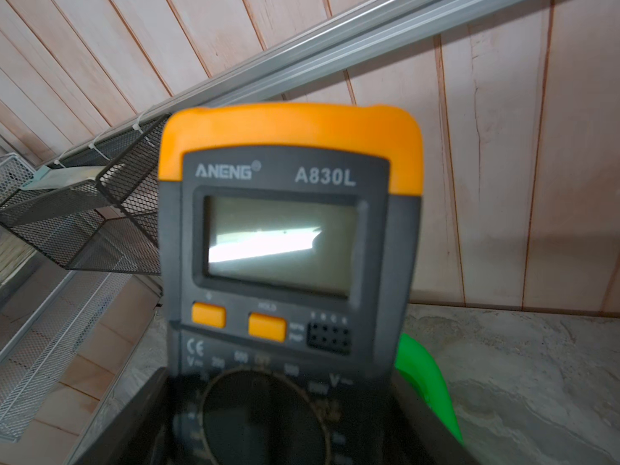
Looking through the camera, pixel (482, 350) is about 400 mm away.
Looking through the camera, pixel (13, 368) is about 443 mm away.
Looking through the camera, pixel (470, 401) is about 370 mm away.
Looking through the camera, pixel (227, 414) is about 69 mm away.
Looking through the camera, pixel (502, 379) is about 375 mm away.
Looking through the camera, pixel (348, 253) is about 67 mm away.
